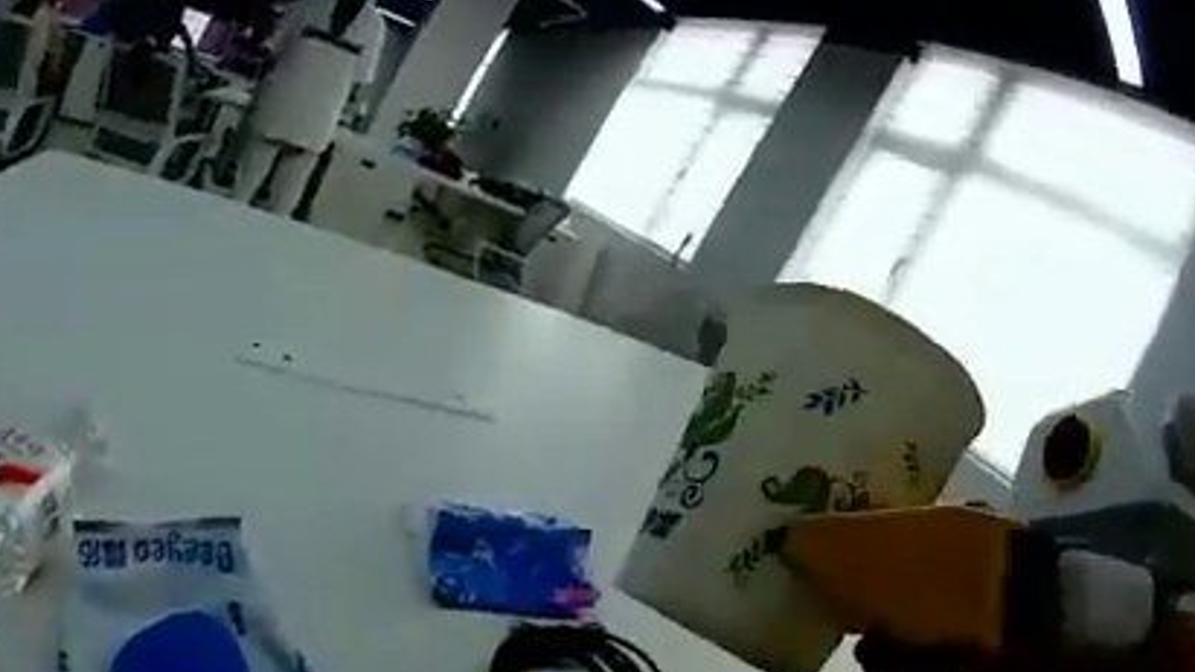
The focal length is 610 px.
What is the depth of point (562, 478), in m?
0.589
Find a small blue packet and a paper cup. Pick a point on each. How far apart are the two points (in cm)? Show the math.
Small blue packet: at (492, 560), depth ≈ 39.6 cm
Paper cup: at (835, 408), depth ≈ 12.9 cm
Gap in the image plane ≈ 18.3 cm
Depth gap = 39.6 - 12.9 = 26.7 cm
Total distance = √(gap in the image plane² + depth gap²) = √(18.3² + 26.7²) = 32.4 cm
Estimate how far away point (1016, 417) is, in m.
2.177
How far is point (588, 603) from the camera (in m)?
0.409
